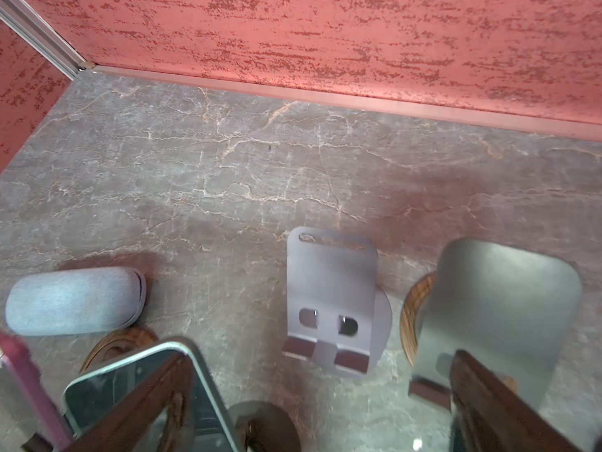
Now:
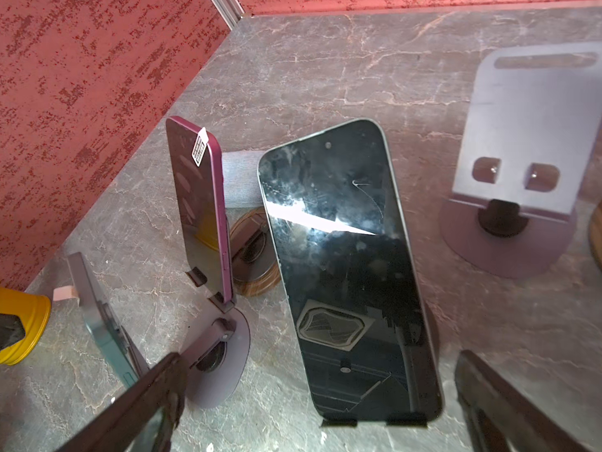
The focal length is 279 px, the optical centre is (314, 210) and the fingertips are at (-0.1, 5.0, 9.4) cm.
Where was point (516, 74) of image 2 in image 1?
[314, 248]
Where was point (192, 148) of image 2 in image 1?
out of view
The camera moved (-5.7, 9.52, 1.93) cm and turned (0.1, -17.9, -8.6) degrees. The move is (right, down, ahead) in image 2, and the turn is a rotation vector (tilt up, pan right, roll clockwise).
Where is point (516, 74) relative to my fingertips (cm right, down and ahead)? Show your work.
Same point in image 1: (314, 248)
Lens distortion: small
With the camera's turn undone = (314, 248) rotated by (-0.1, 17.9, 8.6) degrees = (398, 257)
Shift in y = 257 - 74 = 183 px
Pixels from centre = 257 - 210 = 47 px
Depth = (focal length * move down - pixels from centre * move ahead) / shift = (279 * 9.52 - 47 * 1.93) / 183 = (2656.08 - 90.71) / 183 = 2565.37 / 183 = 14.0 cm
Right of the camera ≈ 10.2 cm
Down from the camera ≈ -6.4 cm
Offset = (right, down, depth) - fingertips = (10.2, -6.4, 14.0) - (-0.1, 5.0, 9.4) = (10.3, -11.4, 4.6) cm
If I closed now, would that point be between the fingertips? no
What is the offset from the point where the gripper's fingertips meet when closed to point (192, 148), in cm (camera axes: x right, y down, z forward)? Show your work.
Same point in image 1: out of view, so can't triangulate
Depth by eye ≈ 20.0 cm
Right of the camera ≈ -8.7 cm
Down from the camera ≈ -4.2 cm
Offset = (right, down, depth) - fingertips = (-8.7, -4.2, 20.0) - (-0.1, 5.0, 9.4) = (-8.6, -9.2, 10.6) cm
If I closed now, would that point be between the fingertips? no
